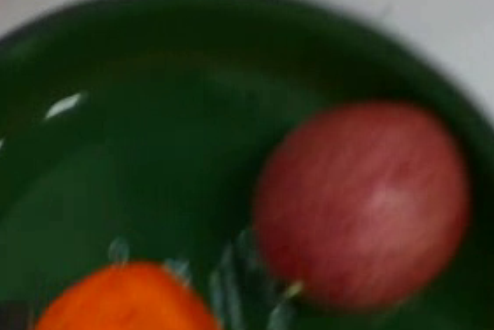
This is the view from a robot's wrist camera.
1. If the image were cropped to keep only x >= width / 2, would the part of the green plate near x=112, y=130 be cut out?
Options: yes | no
yes
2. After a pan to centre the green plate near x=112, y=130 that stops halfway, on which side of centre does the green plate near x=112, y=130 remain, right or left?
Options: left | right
left
